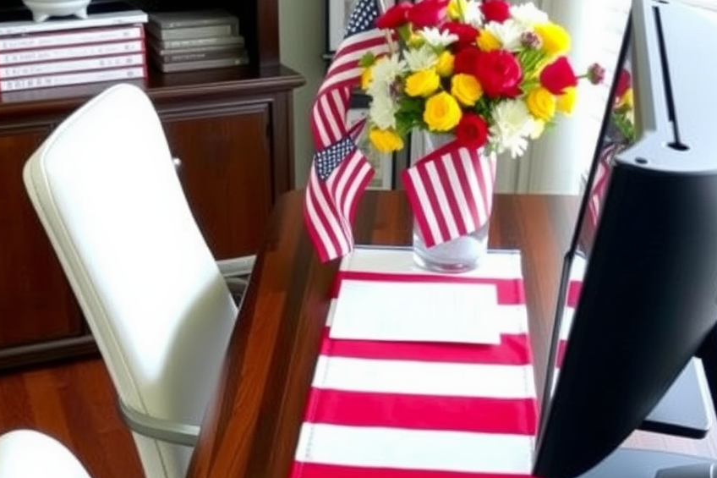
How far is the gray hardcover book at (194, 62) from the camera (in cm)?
268.0
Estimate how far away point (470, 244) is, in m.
1.53
